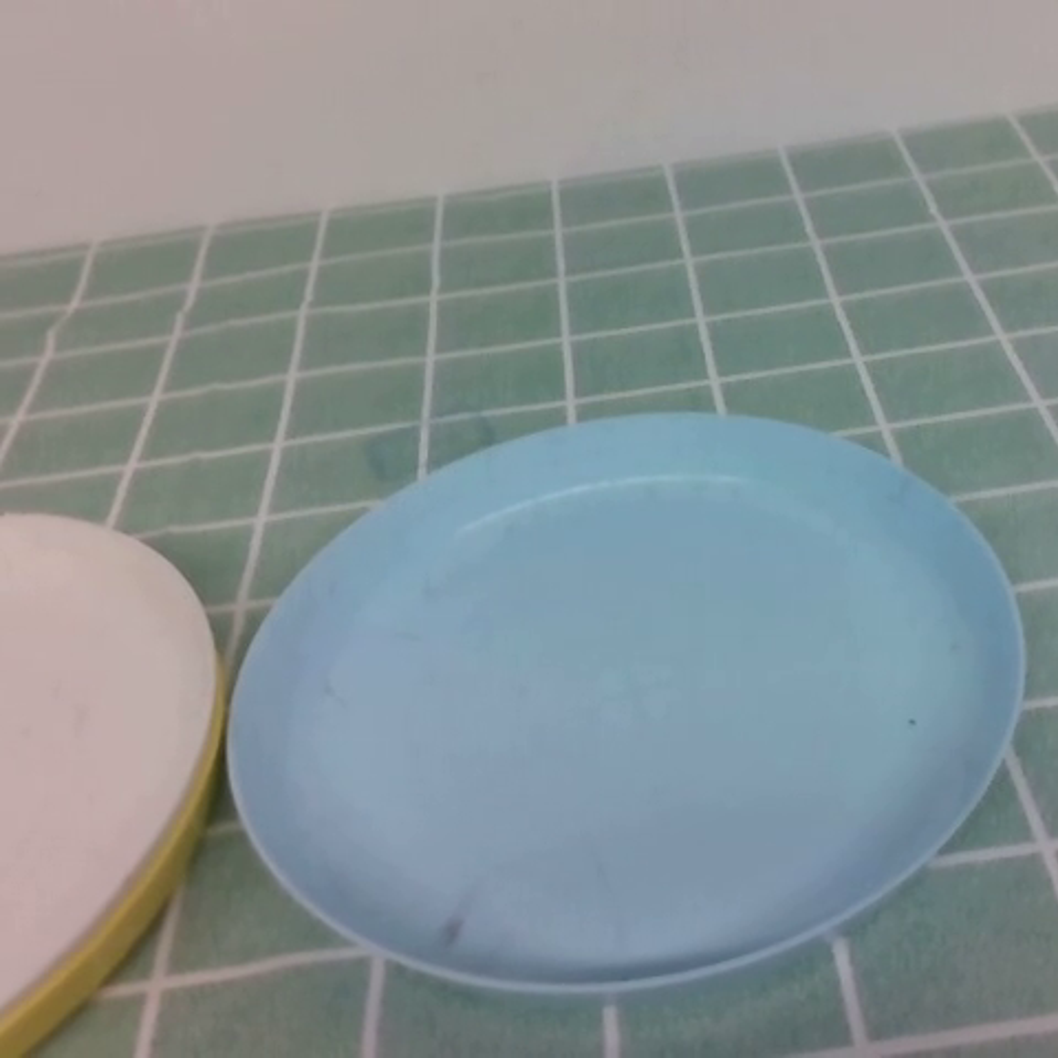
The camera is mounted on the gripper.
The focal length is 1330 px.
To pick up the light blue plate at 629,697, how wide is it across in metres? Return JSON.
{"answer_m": 0.190}
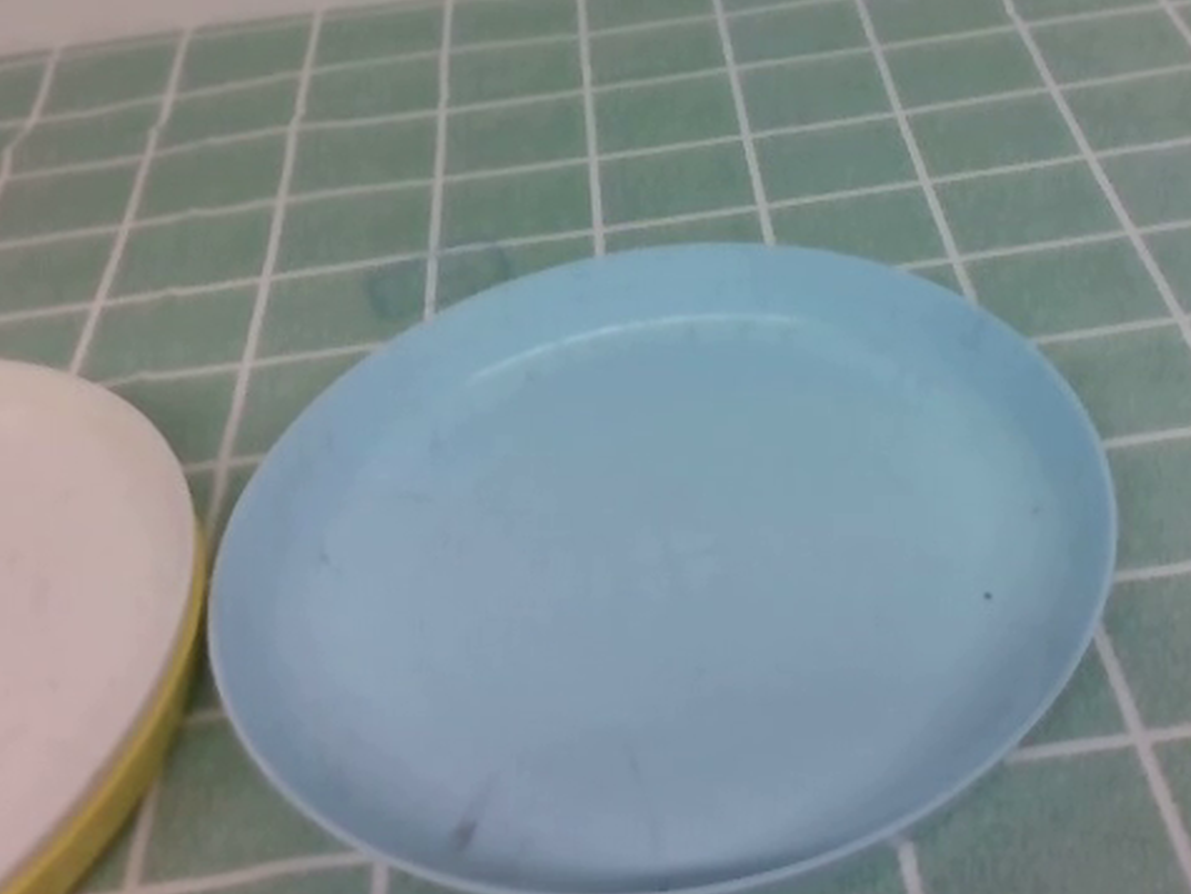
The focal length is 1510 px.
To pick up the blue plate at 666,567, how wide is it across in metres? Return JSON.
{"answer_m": 0.190}
